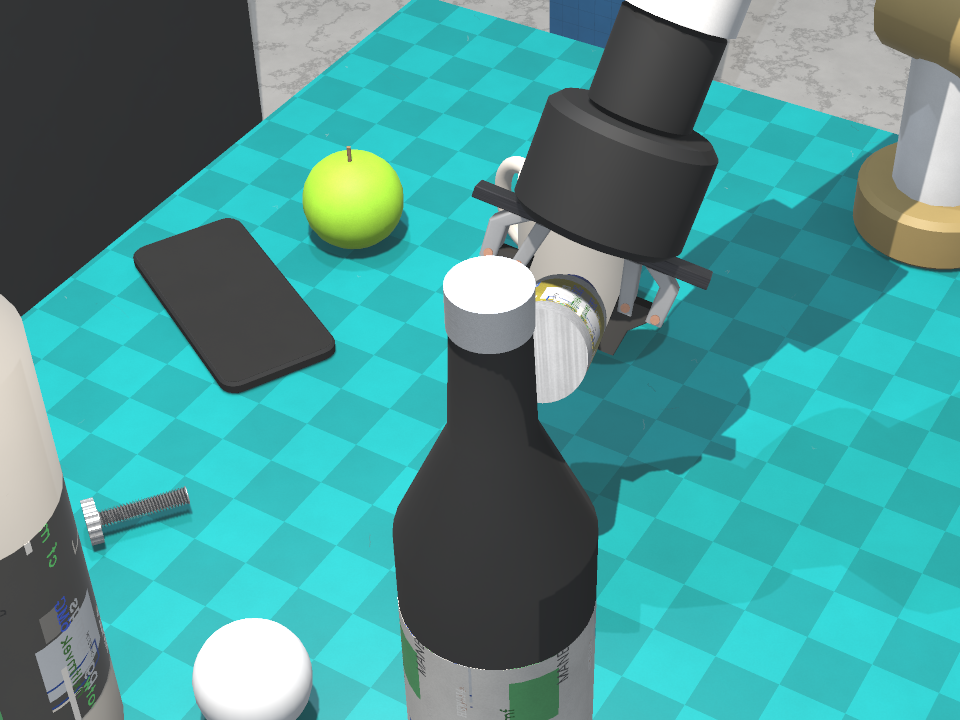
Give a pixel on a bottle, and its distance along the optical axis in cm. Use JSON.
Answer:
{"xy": [495, 529], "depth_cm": 59.5}

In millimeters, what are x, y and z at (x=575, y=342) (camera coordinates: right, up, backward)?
(43, 8, -775)

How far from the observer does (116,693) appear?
78.5 cm

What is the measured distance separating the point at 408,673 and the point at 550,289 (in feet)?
0.717

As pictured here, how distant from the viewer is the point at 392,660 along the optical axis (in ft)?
2.697

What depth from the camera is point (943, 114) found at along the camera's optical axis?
983mm

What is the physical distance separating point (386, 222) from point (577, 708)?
0.439 m

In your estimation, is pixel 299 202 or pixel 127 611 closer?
pixel 127 611

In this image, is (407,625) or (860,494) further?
(860,494)

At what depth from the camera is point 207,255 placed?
1.048 meters

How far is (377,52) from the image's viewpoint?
1.234 meters

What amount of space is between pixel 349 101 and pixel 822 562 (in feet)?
1.651

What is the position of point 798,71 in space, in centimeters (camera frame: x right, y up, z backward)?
(53.4, 48.4, -287.7)

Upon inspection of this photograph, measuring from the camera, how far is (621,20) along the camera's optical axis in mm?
765

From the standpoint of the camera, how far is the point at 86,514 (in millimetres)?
867

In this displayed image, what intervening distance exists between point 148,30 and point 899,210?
161.8 centimetres

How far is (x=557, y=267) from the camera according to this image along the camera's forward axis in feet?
3.136

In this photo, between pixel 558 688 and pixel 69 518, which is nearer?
pixel 558 688
